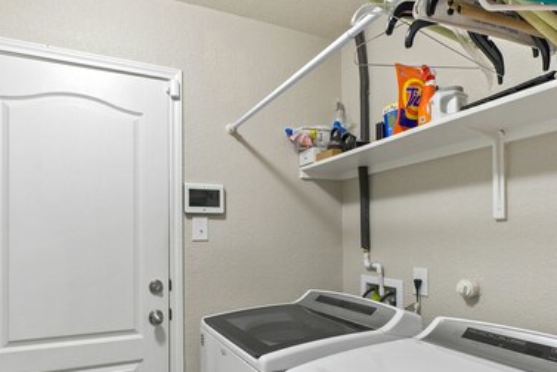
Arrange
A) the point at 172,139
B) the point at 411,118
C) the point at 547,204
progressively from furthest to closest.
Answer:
the point at 172,139
the point at 411,118
the point at 547,204

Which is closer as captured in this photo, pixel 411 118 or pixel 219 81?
pixel 411 118

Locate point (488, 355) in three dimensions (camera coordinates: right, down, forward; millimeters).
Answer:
(611, 504, 1065)

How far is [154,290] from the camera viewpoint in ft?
5.68

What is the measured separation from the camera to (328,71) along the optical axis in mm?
2441

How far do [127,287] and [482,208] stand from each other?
5.25 ft

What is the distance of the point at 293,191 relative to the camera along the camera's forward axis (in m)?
2.21

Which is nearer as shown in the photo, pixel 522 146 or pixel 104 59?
pixel 522 146

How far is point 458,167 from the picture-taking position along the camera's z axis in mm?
1626

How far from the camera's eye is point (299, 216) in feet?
7.20

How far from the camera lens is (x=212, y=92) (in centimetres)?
206

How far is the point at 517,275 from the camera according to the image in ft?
4.42

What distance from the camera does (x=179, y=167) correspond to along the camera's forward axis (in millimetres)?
1890

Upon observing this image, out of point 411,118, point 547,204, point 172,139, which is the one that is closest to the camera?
point 547,204

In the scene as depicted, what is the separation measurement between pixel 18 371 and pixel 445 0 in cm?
199

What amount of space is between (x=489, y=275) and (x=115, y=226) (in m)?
1.63

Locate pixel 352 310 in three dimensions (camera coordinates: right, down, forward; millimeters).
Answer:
(315, 553, 1557)

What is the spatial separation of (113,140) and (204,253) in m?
0.72

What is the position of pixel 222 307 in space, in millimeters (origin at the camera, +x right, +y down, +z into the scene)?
(-311, 669, 1886)

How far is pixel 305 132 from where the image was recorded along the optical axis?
83.5 inches

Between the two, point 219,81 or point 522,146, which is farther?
point 219,81

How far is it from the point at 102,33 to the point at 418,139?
5.11 ft

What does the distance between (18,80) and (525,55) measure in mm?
2053
